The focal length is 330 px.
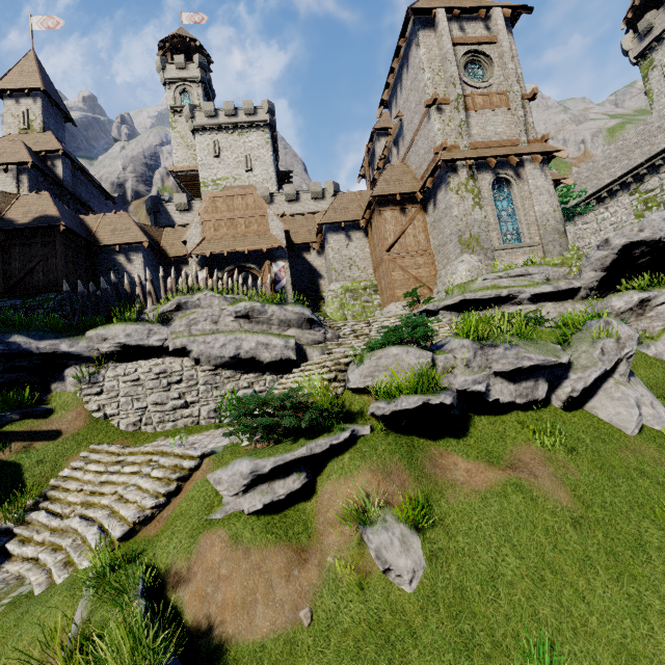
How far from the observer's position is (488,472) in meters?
7.09

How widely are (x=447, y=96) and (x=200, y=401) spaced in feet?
66.6

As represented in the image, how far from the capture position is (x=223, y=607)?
17.9ft

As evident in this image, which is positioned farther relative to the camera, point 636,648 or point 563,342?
point 563,342

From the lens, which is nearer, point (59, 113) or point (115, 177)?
point (59, 113)

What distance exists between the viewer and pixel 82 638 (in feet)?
15.7

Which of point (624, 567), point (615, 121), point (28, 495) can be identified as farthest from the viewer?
point (615, 121)

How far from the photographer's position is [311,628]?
17.0ft

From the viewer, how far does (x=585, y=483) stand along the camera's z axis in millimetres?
6742

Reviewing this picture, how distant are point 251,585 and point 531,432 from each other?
6.75 meters

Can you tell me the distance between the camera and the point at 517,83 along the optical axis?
1823 cm

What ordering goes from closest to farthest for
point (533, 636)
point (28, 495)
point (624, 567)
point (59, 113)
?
point (533, 636) → point (624, 567) → point (28, 495) → point (59, 113)

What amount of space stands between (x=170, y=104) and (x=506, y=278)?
174ft

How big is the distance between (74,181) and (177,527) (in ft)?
101

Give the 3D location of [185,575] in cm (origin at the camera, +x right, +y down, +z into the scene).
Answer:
(-254, 419, 575)

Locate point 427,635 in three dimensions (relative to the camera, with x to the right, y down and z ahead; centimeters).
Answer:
(140, 445, 488)

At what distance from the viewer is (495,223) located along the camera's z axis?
17.5 meters

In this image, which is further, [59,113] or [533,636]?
[59,113]

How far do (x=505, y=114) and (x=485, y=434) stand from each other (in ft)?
61.8

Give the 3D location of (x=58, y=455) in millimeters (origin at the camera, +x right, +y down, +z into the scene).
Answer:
(-8672, 3900, 10531)

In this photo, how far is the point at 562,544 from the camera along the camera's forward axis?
5.86 metres

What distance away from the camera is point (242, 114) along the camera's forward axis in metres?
44.4

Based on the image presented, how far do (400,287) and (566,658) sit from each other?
16728 millimetres
